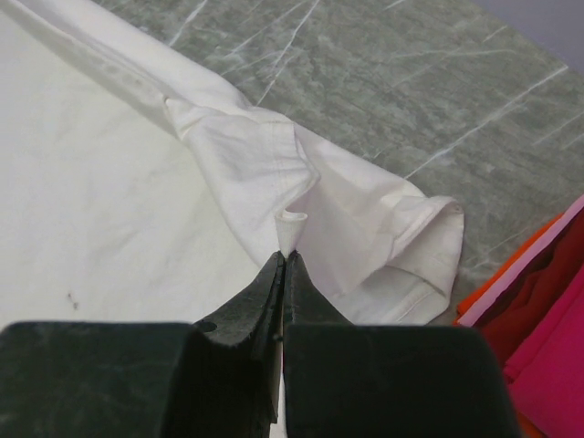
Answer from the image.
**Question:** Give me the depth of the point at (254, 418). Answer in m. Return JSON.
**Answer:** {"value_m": 0.070}

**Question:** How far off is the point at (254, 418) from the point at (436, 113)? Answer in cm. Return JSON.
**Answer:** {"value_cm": 32.3}

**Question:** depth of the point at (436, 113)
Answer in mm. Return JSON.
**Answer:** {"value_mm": 330}

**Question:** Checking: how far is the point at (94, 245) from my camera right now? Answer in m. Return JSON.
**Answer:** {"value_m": 0.309}

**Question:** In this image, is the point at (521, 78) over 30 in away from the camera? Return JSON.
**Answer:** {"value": false}

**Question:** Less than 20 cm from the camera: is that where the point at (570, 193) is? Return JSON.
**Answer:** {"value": false}

